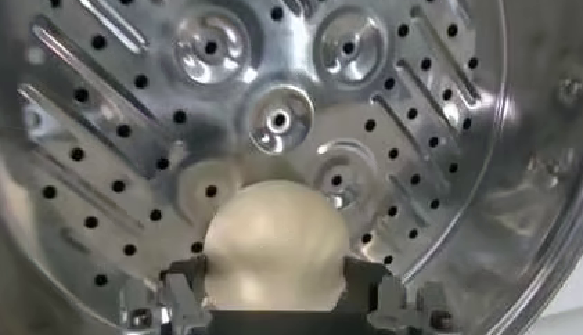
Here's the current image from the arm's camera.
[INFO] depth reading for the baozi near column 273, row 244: 22.8 centimetres
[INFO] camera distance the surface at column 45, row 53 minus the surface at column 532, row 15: -6.5 centimetres
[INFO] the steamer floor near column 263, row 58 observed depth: 22.0 centimetres
